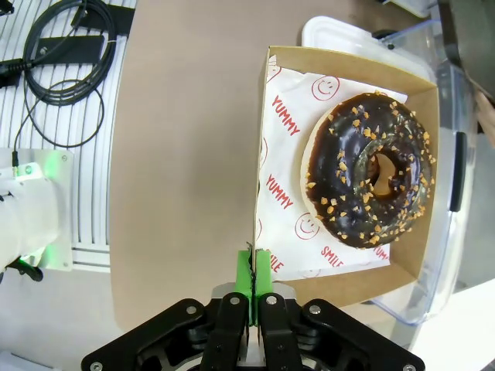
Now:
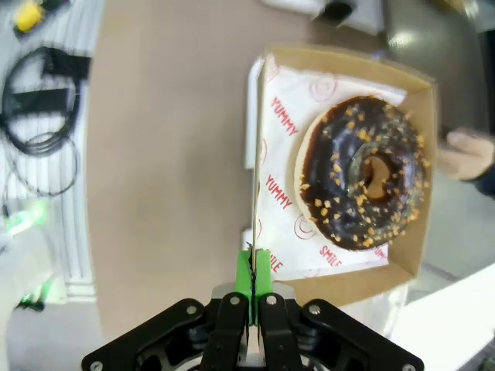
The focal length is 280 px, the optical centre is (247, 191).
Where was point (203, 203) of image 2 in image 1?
[245, 156]
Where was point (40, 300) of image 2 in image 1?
[41, 265]
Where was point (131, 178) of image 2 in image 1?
[168, 120]
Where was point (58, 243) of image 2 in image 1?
[69, 202]
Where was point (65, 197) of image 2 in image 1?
[84, 150]
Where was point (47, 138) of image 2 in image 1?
[72, 85]
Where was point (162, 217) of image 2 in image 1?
[199, 167]
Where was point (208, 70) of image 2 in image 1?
[260, 21]
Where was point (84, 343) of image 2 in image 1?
[82, 328]
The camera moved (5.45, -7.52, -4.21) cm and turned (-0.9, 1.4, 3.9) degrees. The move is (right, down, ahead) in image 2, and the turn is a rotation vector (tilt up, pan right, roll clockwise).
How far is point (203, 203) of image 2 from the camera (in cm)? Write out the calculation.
In image 1: (245, 156)
Lens distortion: small
Without the rotation = (245, 156) rotated by (0.9, -1.4, -3.9) degrees = (236, 152)
Shift in y = 152 - 203 = -51 px
Pixels from centre = 152 - 191 = -39 px
Depth = (focal length * move down - pixels from centre * move ahead) / shift = (280 * (-7.52) - (-39) * (-4.21)) / (-51) = (-2105.6 - 164.19) / (-51) = -2269.79 / (-51) = 44.5 cm
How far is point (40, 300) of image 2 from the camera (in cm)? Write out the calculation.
In image 1: (41, 265)
Lens distortion: too large to triangulate
Estimated depth ~ 48.5 cm
